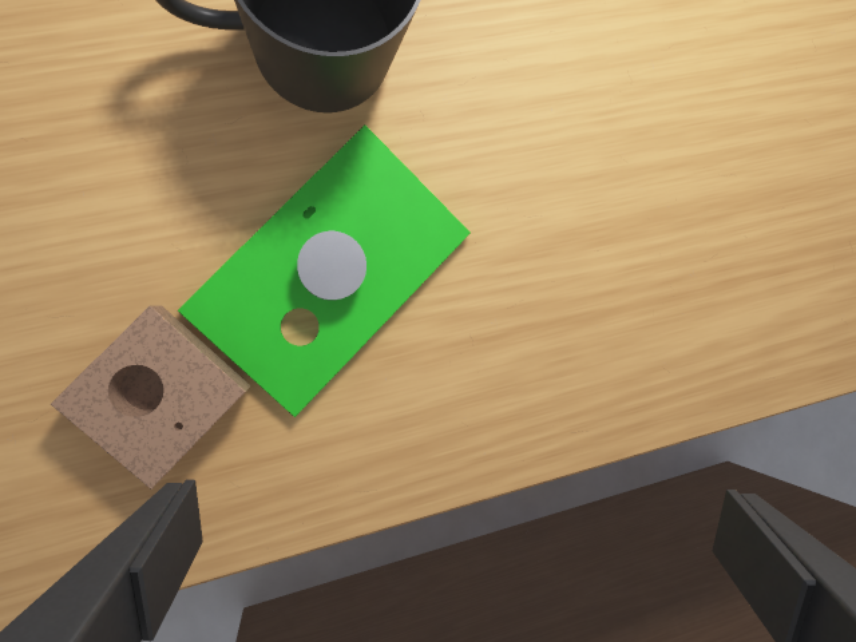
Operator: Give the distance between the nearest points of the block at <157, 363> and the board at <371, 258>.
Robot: Approx. 0.2 inches.
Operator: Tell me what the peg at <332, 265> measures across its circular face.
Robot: Approx. 1.6 inches.
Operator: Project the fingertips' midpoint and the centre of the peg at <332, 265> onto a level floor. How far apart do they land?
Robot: Approx. 2.7 inches.
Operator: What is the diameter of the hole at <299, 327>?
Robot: Approx. 0.9 inches.
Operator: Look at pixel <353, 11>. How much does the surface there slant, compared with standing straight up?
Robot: Approx. 90°.
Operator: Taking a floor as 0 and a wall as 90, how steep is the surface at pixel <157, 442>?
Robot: Approx. 0°.
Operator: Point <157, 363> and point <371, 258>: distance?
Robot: Approx. 5.5 inches.
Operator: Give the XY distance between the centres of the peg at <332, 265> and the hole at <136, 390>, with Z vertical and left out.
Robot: Approx. 5.1 inches.
